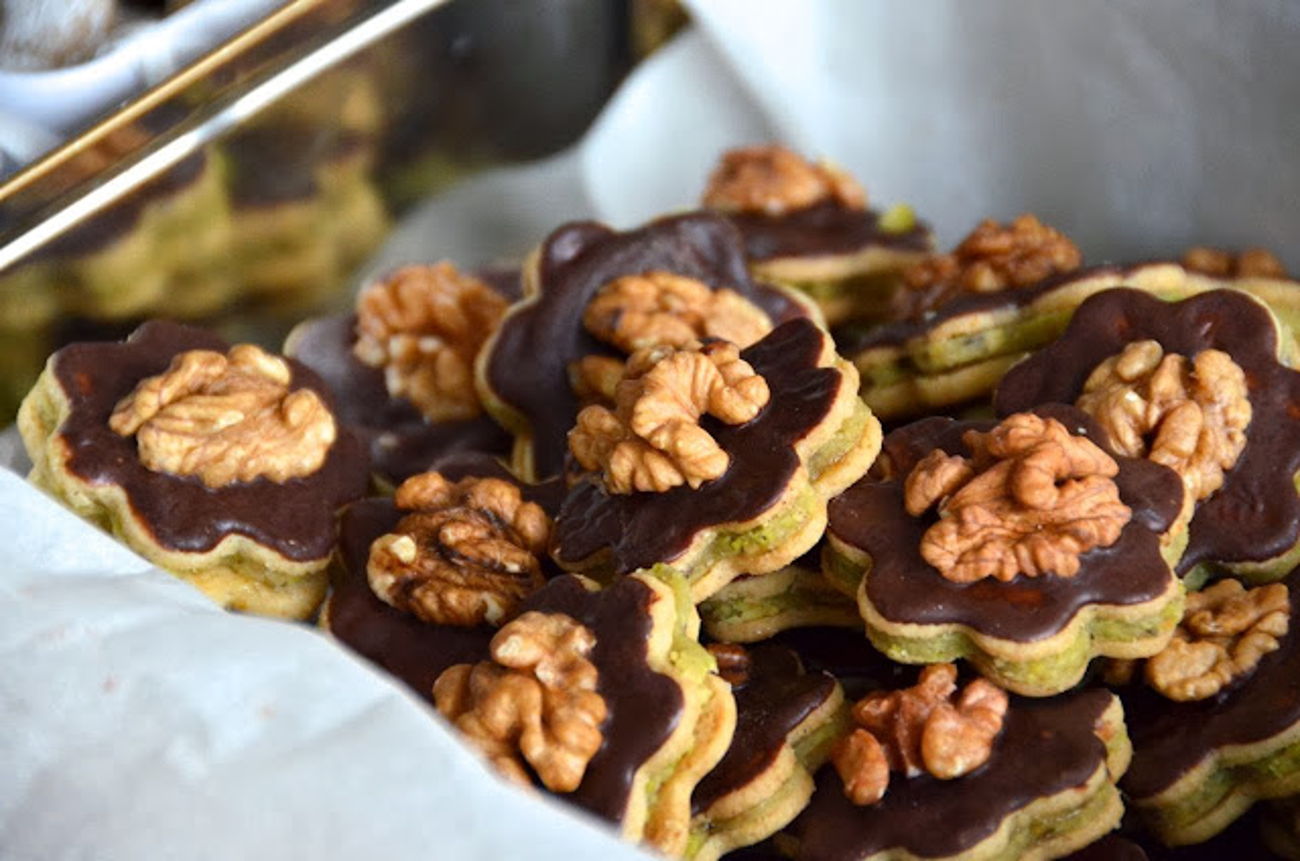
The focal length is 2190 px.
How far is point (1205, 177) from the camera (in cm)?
38.6
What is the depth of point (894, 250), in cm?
36.4
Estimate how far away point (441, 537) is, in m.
0.297
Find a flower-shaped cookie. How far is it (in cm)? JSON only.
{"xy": [202, 461], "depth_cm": 30.5}
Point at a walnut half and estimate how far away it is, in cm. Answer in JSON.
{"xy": [1016, 502], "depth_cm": 28.1}
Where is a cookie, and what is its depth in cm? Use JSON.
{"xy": [1012, 549], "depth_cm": 27.9}
